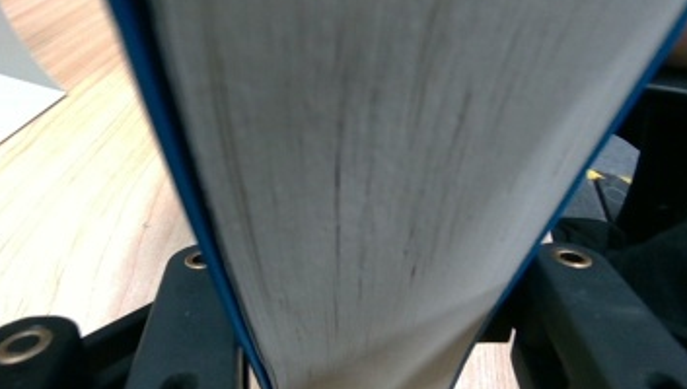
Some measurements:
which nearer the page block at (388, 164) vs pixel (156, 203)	page block at (388, 164)
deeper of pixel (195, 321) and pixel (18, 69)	pixel (18, 69)
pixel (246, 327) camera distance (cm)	6.4
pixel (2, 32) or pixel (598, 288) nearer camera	pixel (598, 288)
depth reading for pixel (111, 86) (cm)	31.5
